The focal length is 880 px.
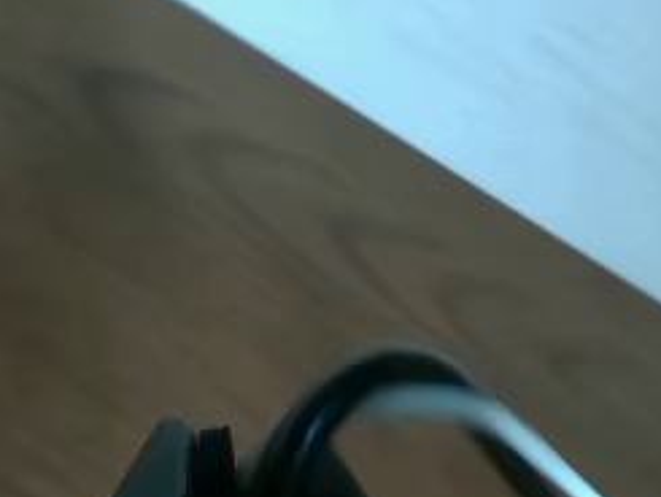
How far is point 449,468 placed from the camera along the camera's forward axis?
1.949 ft

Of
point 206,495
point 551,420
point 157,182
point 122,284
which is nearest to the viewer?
point 206,495

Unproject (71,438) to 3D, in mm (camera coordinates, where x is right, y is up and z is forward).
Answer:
(-138, -100, 464)

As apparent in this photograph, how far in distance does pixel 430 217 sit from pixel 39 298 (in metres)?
0.304

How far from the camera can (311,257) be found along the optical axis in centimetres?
59.3

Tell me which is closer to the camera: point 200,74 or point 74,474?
point 74,474

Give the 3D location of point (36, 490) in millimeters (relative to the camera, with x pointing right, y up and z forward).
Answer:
(-150, -122, 445)

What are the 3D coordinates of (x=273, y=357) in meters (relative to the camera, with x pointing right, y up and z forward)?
(-0.037, -0.066, 0.550)

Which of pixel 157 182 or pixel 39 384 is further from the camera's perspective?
pixel 157 182

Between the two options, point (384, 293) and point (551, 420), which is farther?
point (551, 420)

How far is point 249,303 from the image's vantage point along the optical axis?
0.553 meters

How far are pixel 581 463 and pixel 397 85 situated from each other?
0.299 meters

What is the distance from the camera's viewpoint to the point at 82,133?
0.528 m

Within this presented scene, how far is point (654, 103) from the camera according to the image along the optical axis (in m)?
0.592

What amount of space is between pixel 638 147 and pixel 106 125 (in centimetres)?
36.5

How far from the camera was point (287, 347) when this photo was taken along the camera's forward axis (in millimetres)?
557

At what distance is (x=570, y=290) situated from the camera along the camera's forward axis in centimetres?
72.1

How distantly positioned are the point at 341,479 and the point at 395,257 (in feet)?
1.817

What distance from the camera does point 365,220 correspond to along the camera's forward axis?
0.630m

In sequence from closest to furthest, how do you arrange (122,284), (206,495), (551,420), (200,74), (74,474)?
(206,495) < (74,474) < (122,284) < (200,74) < (551,420)

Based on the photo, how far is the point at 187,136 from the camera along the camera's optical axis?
1.870 ft

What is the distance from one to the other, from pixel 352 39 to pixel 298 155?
8.9 centimetres

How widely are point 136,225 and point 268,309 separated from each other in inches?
3.90
